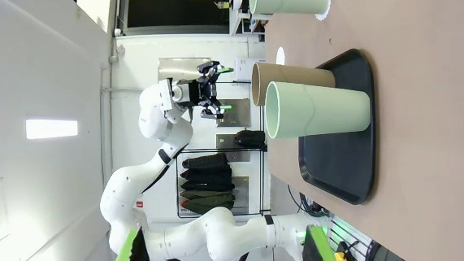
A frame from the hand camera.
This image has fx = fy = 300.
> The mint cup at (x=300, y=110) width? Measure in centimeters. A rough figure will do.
7 cm
